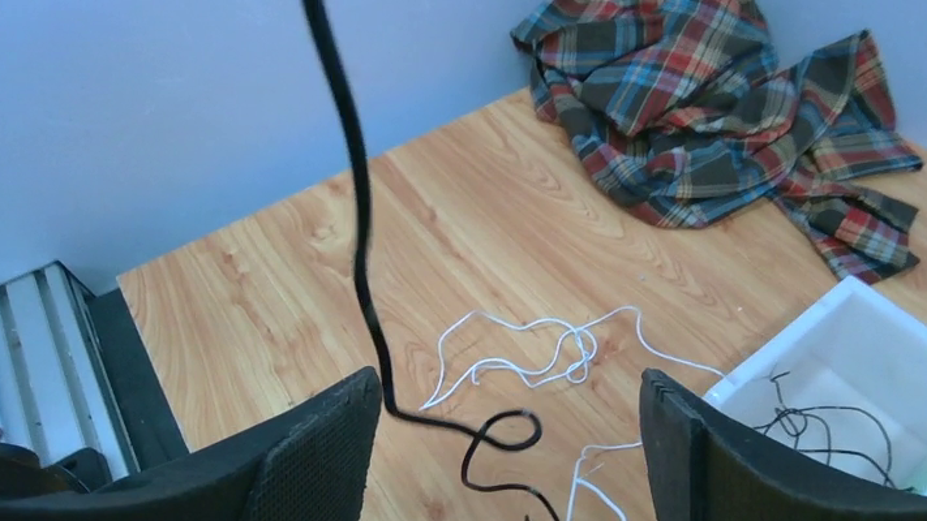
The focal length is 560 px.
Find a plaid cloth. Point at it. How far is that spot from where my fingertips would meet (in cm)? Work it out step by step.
Where the fingertips would meet: at (510, 383), depth: about 14.9 cm
Plaid cloth: at (706, 130), depth: about 52.7 cm
Forward = object depth - fingertip depth = 52.7 - 14.9 = 37.8 cm
Right of the fingertips: about 16.9 cm
Down from the fingertips: about -18.8 cm
Straight-line distance = sqrt(forward^2 + right^2 + down^2) = sqrt(37.8^2 + 16.9^2 + (-18.8)^2) = 45.5 cm
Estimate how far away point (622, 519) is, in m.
0.36
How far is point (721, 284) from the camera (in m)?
0.47
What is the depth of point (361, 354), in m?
0.43
